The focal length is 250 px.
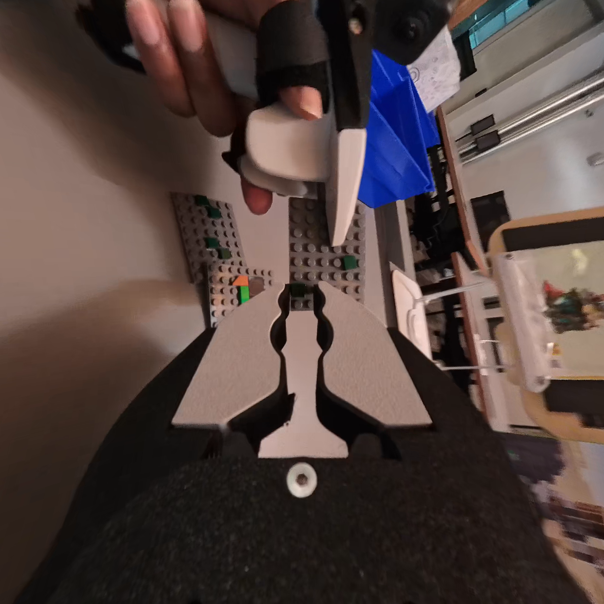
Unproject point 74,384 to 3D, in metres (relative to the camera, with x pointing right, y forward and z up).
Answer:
(-0.106, 0.119, -0.039)

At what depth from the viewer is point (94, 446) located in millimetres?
119

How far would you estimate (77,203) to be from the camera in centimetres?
13.4

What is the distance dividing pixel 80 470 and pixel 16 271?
3.67 inches

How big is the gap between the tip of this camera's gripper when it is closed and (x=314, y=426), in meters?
0.155

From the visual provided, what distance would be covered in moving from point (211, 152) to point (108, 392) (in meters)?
0.189

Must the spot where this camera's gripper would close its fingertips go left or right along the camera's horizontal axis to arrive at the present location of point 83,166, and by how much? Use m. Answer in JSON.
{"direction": "left", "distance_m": 0.120}

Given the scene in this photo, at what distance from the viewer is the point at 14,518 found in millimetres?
98

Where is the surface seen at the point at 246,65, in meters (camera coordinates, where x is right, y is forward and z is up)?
(-0.027, 0.121, 0.113)

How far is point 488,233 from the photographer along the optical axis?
222.2 centimetres

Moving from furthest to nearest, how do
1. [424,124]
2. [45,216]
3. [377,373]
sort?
[424,124] → [45,216] → [377,373]

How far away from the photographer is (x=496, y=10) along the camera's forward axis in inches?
156.41

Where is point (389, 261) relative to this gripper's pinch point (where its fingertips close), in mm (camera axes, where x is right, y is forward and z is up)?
(166, 336, 68)

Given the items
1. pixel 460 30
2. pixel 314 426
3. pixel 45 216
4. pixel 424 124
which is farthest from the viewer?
pixel 460 30

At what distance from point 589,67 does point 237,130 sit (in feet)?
19.804

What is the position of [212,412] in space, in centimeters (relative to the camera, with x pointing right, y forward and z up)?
(-2.3, 6.6, -2.9)

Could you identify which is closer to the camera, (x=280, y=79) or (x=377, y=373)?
(x=377, y=373)

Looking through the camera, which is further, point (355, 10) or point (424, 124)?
point (424, 124)

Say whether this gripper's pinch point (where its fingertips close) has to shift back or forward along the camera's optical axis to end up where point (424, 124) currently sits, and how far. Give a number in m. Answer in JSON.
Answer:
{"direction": "forward", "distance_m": 0.409}

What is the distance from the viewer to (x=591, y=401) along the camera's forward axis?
1.097ft

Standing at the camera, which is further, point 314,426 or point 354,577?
point 314,426

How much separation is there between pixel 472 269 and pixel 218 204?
2150mm

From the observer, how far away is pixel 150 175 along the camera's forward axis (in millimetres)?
167

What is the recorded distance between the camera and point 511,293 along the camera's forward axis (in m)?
0.393

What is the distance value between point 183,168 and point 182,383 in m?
0.174

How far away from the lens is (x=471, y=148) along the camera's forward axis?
4.314 metres

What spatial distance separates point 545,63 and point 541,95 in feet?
1.454
